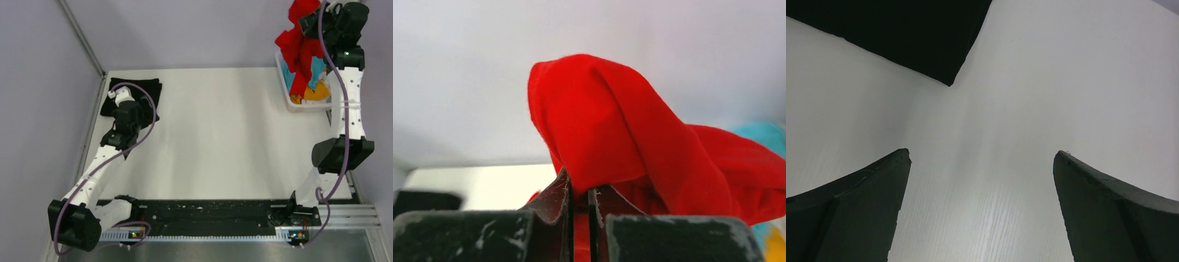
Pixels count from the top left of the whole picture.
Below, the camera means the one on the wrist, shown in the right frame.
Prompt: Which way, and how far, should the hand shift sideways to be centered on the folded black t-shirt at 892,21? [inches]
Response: About 4.4 in to the left, I think.

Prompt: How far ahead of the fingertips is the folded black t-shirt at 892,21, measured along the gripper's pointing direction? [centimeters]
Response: I'd say 22.2 cm.

